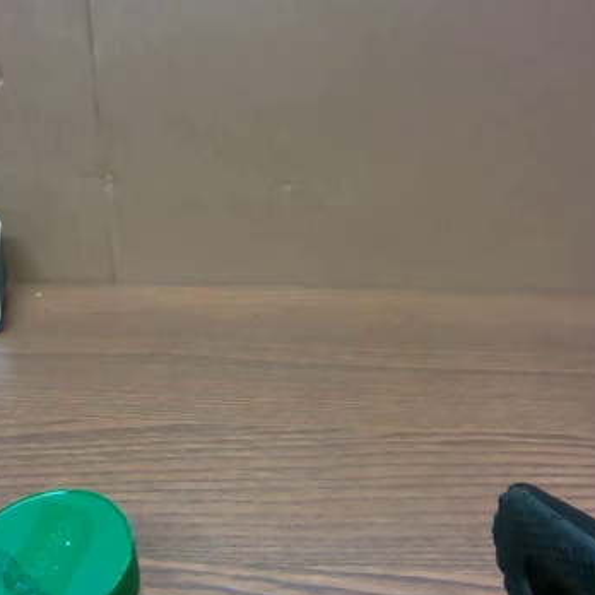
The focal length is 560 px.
Input: Side offset from my fingertips to the green ribbed lid?
Output: Left by 0.069 metres.
Input: What's the forward offset of the green ribbed lid from the fingertips along the tool axis?
Output: 0.076 metres.
Input: wrist camera vertical offset from the gripper's centerline to the green ribbed lid
Output: Down by 0.101 metres.
